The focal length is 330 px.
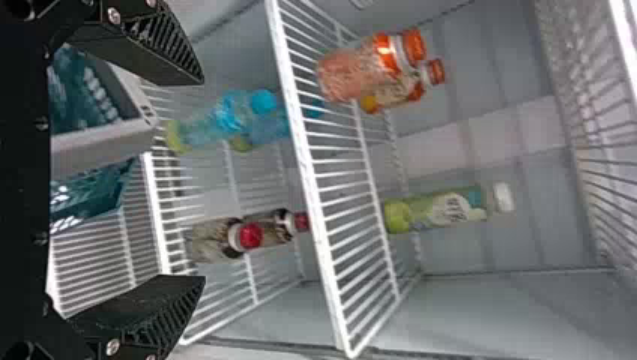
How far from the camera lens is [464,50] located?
58.4 centimetres

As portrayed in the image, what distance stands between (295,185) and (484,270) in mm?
433

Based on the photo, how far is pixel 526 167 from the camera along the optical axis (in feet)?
1.813

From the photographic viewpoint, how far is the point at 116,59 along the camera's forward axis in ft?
0.454

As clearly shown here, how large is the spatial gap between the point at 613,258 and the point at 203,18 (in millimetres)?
665

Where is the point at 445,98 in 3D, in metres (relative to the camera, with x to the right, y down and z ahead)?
(0.228, -0.151, 0.610)

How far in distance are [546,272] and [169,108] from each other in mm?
686

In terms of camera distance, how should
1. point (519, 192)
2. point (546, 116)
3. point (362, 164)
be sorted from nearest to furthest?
point (546, 116) < point (519, 192) < point (362, 164)

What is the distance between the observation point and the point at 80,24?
0.101 metres

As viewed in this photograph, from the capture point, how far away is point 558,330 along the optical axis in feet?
1.124

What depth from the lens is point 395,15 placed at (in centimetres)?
54.9

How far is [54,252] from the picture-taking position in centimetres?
77.6

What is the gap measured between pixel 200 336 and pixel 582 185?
67.0 centimetres

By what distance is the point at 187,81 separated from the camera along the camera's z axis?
16.9 cm

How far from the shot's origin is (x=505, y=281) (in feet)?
1.674

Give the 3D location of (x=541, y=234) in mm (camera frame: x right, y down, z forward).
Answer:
(370, 96, 549)

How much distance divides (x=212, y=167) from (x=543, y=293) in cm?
67.7

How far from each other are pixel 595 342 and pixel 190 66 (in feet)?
1.368

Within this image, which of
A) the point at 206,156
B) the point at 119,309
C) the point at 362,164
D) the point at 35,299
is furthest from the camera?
the point at 206,156

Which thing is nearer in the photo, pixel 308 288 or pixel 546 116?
pixel 546 116

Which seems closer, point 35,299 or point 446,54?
point 35,299

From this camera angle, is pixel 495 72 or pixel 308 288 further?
pixel 308 288

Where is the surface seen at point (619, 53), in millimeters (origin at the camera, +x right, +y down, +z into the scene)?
(205, -87, 225)
